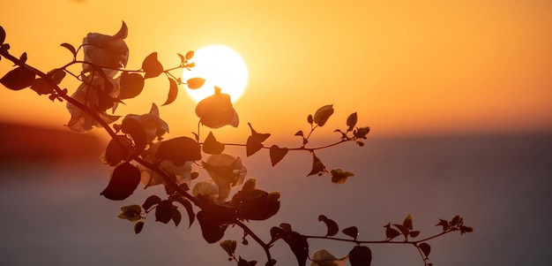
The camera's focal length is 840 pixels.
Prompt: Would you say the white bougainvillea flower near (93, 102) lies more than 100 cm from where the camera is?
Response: no

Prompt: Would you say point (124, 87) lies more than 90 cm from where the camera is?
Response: no

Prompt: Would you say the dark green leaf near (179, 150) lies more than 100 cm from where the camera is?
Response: no

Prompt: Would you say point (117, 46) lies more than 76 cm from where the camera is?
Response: no

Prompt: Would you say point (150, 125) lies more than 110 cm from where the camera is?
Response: no

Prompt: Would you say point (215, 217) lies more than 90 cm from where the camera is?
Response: no

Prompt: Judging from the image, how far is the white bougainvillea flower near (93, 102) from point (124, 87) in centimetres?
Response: 2.5

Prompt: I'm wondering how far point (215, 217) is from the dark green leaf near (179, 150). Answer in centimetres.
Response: 4.9

